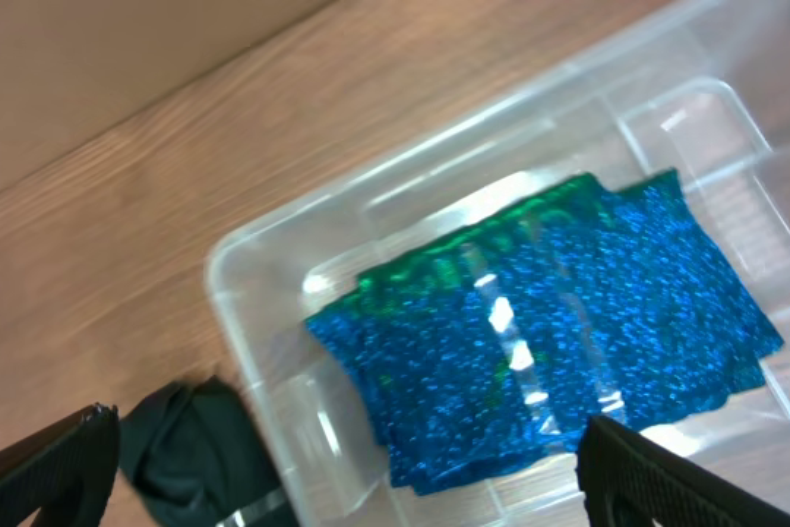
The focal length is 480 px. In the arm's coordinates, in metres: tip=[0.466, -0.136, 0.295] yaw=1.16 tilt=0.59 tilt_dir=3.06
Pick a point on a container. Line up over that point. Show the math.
Container: pixel (683, 95)
Spot straight below the gripper: (419, 349)
Offset right in the picture ~ 0.193 m
Offset up in the picture ~ 0.188 m
Picture right, in the arm's axes = (cos(yaw), sin(yaw)) = (cos(1.16), sin(1.16)) = (0.399, 0.917)
Picture up, in the arm's axes = (-sin(yaw), cos(yaw)) = (-0.917, 0.399)
Move = offset right * picture right + offset up * picture up = 0.193 * (0.399, 0.917) + 0.188 * (-0.917, 0.399) = (-0.095, 0.252) m
New position = tip + move = (0.466, -0.136) + (-0.095, 0.252) = (0.371, 0.116) m
Distance to move = sqrt((-0.095)**2 + 0.252**2) = 0.269 m
Lined up before moving (within 0.02 m)? 0.269 >= 0.02, so no
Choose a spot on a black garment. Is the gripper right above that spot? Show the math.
Black garment: pixel (195, 463)
Spot straight below the gripper: (419, 349)
Offset right in the picture ~ -0.181 m
Offset up in the picture ~ -0.098 m
Picture right, in the arm's axes = (cos(yaw), sin(yaw)) = (cos(1.16), sin(1.16)) = (0.399, 0.917)
Picture up, in the arm's axes = (-sin(yaw), cos(yaw)) = (-0.917, 0.399)
Move = offset right * picture right + offset up * picture up = -0.181 * (0.399, 0.917) + (-0.098) * (-0.917, 0.399) = (0.018, -0.205) m
New position = tip + move = (0.466, -0.136) + (0.018, -0.205) = (0.484, -0.341) m
Distance to move = sqrt(0.018**2 + (-0.205)**2) = 0.206 m
Lined up (within 0.02 m)? 0.206 >= 0.02, so no
